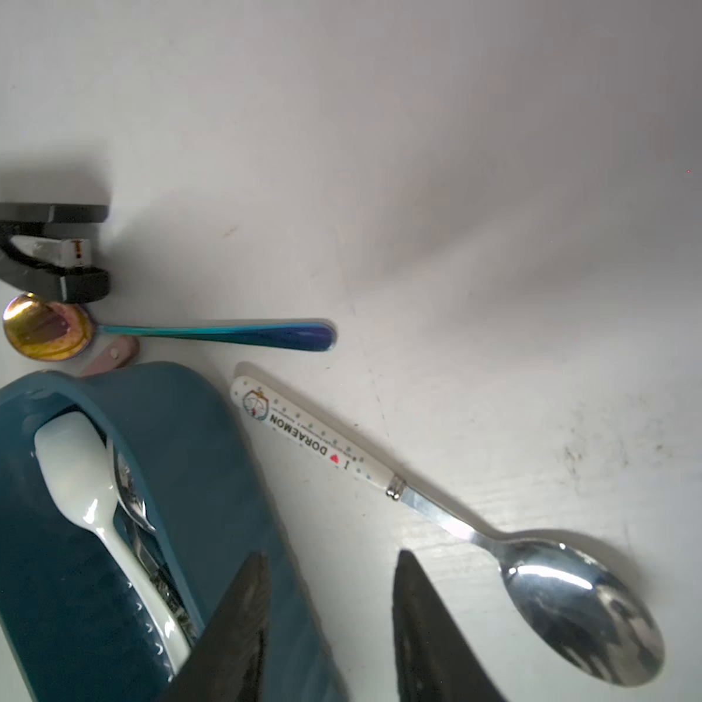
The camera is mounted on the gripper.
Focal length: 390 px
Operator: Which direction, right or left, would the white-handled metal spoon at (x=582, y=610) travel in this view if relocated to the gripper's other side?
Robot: left
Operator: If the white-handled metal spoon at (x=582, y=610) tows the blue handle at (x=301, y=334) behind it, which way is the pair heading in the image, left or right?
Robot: right
